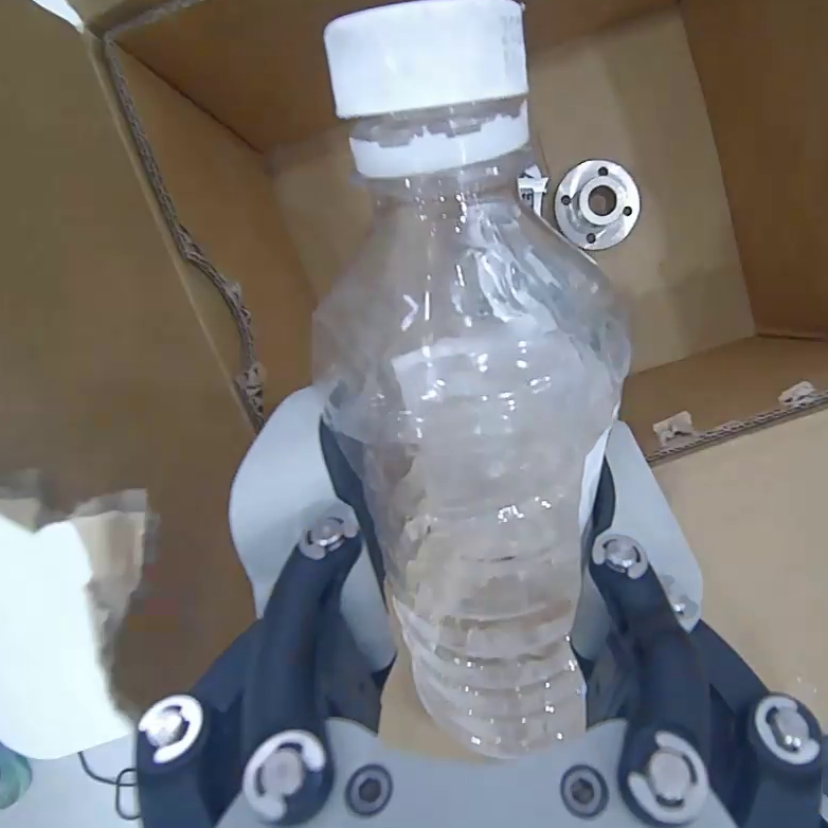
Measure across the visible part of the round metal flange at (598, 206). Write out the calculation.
Actual size ≈ 5.8 cm
Endpoints: (565, 173), (627, 235)
Size in pixels = √((627 - 565)² + (235 - 173)²) = 88 px
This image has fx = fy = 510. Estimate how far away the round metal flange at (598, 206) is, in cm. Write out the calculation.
Depth = focal length × actual size / size in pixels = 510 × 5.8 / 88 = 33.6 cm
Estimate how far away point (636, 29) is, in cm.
31.8
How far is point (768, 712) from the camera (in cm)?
7.2
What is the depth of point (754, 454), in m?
0.219
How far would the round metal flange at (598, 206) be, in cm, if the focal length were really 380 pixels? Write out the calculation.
Depth = focal length × actual size / size in pixels = 380 × 5.8 / 88 = 25.0 cm
